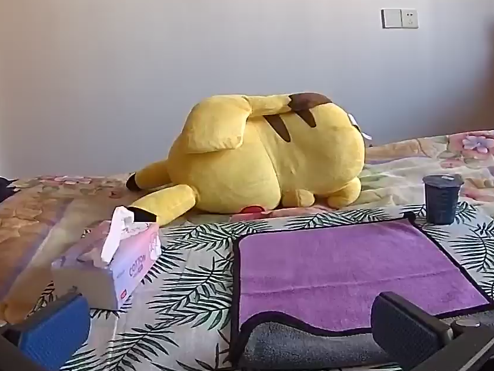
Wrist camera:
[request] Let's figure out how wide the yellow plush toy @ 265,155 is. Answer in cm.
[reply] Approx. 21.1 centimeters
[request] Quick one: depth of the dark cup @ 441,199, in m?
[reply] Approx. 0.624 meters
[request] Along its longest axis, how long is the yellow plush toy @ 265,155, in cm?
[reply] Approx. 37.9 centimeters
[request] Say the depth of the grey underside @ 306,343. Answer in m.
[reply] Approx. 0.370 meters
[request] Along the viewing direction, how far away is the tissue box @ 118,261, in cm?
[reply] Approx. 48.3 centimeters
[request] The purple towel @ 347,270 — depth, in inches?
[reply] Approx. 20.7 inches
